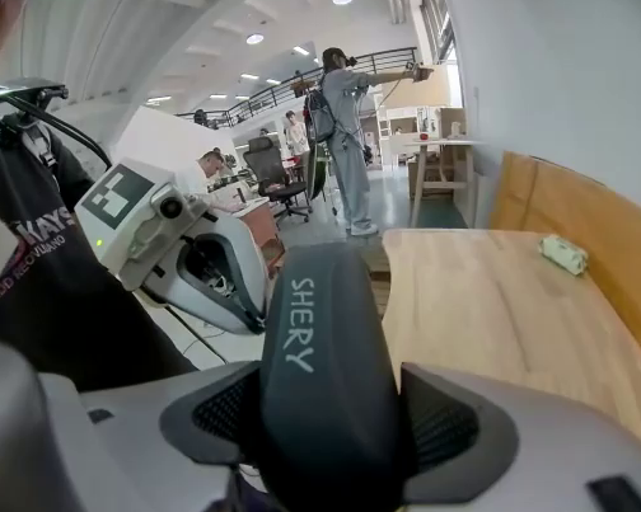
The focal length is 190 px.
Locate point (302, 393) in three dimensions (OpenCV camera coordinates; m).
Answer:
(-0.009, 0.061, 0.074)

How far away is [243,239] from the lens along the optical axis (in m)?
0.156

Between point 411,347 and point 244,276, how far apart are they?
34.6cm

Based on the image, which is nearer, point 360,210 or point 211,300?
point 211,300

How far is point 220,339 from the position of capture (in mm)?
1327

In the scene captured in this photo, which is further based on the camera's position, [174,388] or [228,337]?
[228,337]

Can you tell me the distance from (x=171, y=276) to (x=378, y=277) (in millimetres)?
1320

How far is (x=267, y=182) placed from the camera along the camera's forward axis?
216.1cm

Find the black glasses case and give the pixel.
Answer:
(323,367)

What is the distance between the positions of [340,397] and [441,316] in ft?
1.307

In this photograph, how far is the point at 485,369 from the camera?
0.799 ft

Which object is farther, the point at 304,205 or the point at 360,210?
the point at 304,205

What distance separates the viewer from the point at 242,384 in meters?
0.079

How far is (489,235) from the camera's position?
558 millimetres

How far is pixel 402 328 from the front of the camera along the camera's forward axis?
37.2cm

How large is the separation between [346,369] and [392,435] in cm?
4.1

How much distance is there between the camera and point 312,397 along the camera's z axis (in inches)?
2.85

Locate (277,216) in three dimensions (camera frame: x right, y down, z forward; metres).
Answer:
(-0.516, -0.479, 2.295)
